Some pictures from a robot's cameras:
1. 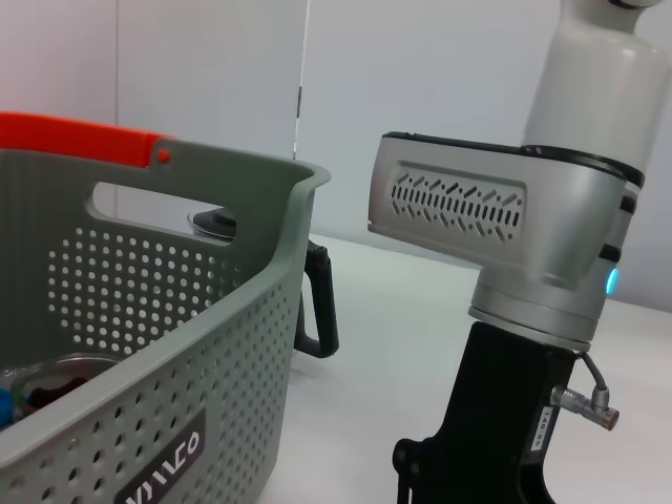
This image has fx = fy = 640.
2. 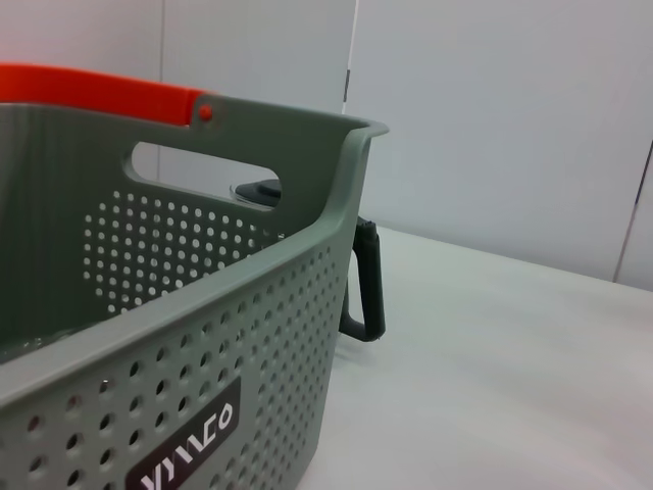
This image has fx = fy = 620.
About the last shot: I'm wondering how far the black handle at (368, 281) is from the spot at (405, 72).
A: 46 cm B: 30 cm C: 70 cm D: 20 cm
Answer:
A
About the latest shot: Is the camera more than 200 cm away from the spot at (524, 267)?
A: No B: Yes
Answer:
A
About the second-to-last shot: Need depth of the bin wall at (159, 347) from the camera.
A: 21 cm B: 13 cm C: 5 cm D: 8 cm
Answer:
A
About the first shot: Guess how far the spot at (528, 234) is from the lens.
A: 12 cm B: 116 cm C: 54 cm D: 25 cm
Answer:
D
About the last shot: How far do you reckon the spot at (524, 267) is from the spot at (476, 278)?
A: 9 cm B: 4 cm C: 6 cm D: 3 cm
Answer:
A
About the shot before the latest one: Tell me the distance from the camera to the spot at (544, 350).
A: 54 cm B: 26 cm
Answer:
B
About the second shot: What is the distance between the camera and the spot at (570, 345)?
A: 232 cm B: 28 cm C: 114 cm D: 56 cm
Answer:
D
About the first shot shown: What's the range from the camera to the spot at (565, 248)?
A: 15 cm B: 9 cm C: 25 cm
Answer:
C
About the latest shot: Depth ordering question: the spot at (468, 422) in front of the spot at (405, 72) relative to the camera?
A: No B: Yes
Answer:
B
